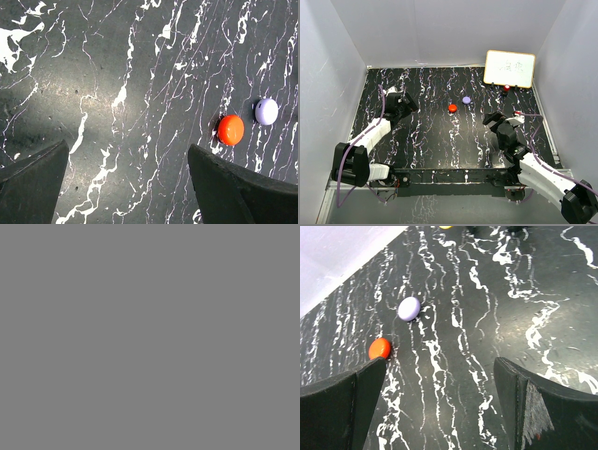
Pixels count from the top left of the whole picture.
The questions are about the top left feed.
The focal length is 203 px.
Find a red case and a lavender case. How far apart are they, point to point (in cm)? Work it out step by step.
Red case: at (231, 129), depth ≈ 31.2 cm
Lavender case: at (266, 111), depth ≈ 35.5 cm
Offset in the image plane ≈ 9.1 cm
Depth offset = 35.5 − 31.2 = 4.3 cm
Straight-line distance = √(offset in the image plane² + depth offset²) = √(9.1² + 4.3²) = 10.1 cm
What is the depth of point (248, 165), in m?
0.376
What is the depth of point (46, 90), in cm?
20.6
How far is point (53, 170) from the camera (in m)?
0.122
